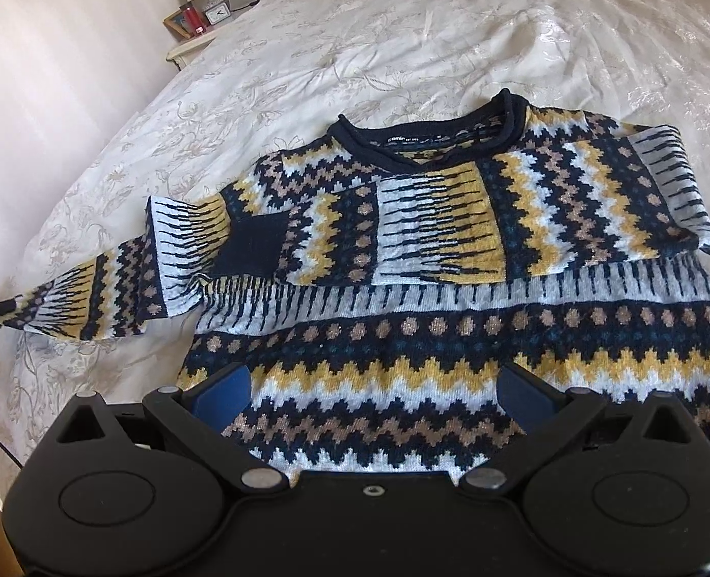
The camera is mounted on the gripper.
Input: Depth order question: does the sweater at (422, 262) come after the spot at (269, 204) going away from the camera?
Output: no
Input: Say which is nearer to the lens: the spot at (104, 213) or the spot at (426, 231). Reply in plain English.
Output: The spot at (426, 231), I think.
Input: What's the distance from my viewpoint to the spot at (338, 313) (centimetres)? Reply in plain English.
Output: Somewhere near 25 cm.
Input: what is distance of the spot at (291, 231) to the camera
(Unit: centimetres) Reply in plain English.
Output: About 31 cm.
